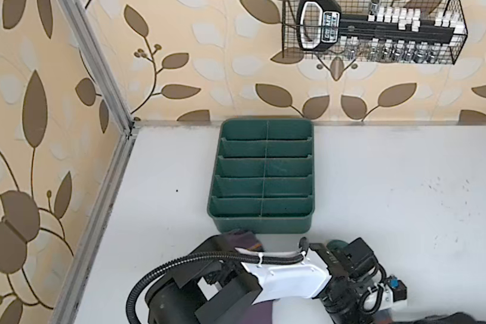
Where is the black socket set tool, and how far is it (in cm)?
(322, 26), 85.2 cm
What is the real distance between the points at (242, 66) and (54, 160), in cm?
48.0
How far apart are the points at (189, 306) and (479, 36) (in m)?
0.907
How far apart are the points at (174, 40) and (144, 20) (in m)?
0.080
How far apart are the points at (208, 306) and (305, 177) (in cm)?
55.8
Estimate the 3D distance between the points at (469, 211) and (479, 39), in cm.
41.3
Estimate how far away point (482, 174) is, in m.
1.110
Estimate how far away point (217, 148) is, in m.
1.069
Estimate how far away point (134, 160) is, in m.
1.168
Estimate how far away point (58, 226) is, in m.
0.962
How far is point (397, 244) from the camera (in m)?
1.042
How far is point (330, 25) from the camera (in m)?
0.847
